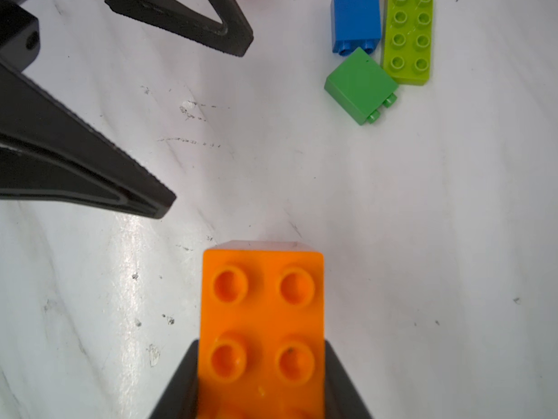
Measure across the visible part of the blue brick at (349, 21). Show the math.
Physical size ~ 3.3 cm
Edges: (331, 22), (380, 20)
Size in pixels = sqrt((380 - 331)**2 + (22 - 20)**2) = 49 px
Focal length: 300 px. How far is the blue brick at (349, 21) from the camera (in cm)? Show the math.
Depth = focal length * physical size / size in pixels = 300 * 3.3 / 49 = 20.2 cm
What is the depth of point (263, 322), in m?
0.071
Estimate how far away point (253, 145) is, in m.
0.224
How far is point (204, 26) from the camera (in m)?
0.148
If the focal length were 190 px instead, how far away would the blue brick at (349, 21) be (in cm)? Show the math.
Depth = focal length * physical size / size in pixels = 190 * 3.3 / 49 = 12.8 cm
